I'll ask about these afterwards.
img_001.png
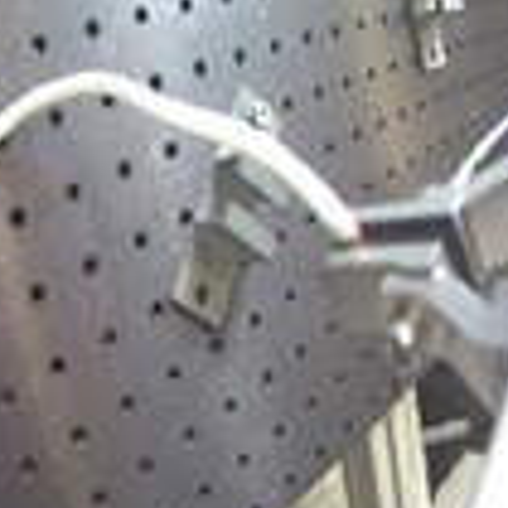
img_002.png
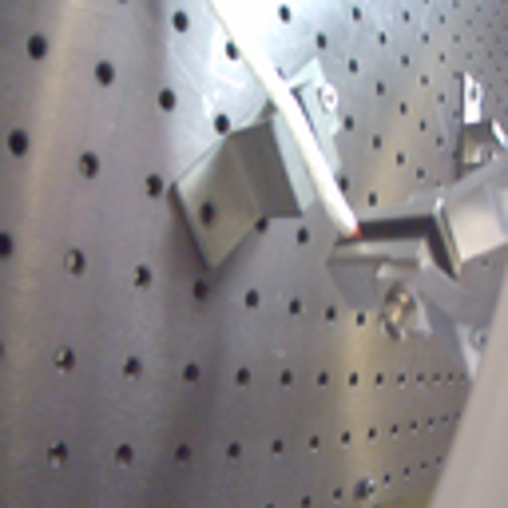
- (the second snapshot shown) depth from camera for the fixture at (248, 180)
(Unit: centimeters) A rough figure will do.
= 16
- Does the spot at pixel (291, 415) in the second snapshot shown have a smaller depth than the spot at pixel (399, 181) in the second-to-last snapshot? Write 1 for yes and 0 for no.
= 1
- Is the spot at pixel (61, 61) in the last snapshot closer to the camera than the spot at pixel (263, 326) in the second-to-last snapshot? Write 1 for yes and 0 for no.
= 1
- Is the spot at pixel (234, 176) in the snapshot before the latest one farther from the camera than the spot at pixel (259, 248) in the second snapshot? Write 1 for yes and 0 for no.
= 1
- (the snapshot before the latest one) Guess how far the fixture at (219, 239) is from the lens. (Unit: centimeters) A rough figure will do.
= 24
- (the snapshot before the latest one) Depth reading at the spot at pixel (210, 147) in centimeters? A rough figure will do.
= 24
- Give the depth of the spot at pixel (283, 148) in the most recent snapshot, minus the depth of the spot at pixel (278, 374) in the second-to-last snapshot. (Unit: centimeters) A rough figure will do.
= -12
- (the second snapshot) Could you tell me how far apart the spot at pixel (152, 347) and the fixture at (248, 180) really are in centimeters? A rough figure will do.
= 6
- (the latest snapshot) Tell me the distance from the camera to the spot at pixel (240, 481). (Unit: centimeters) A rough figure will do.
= 17
